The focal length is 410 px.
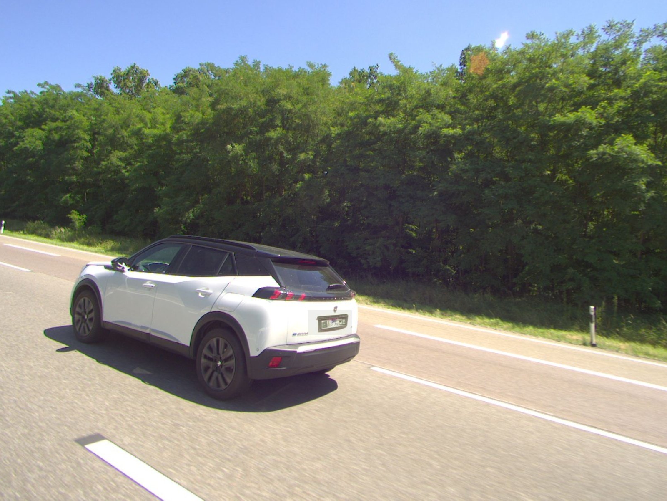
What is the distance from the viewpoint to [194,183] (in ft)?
101

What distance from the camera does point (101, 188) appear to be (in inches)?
1880

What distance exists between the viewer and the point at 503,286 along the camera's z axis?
65.7 feet

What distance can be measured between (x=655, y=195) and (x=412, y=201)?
10.3m

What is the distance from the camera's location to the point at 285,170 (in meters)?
27.6

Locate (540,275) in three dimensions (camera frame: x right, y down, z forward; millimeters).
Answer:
(9491, 1108, 18296)

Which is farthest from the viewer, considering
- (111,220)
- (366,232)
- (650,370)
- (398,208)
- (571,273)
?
(111,220)

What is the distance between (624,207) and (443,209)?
23.8 feet

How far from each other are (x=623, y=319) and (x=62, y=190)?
169 ft

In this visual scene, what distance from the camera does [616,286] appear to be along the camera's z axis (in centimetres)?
1647

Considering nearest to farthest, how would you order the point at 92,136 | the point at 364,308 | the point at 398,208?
1. the point at 364,308
2. the point at 398,208
3. the point at 92,136

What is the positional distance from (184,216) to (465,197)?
67.8 ft

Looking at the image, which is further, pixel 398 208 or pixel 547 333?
pixel 398 208

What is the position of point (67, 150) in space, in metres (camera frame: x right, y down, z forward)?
(-28.94, -10.40, 47.21)

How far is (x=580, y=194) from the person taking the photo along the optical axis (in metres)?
18.1

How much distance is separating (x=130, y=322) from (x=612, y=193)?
1722 cm

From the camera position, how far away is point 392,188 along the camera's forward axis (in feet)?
75.9

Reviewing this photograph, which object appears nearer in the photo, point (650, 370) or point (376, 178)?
point (650, 370)

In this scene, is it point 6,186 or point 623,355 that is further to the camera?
point 6,186

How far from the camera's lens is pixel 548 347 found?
1015 cm

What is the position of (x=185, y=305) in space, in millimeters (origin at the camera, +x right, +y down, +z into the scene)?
(-1552, 565, 4439)

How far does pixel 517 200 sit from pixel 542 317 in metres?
6.12

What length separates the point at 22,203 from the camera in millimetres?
49125
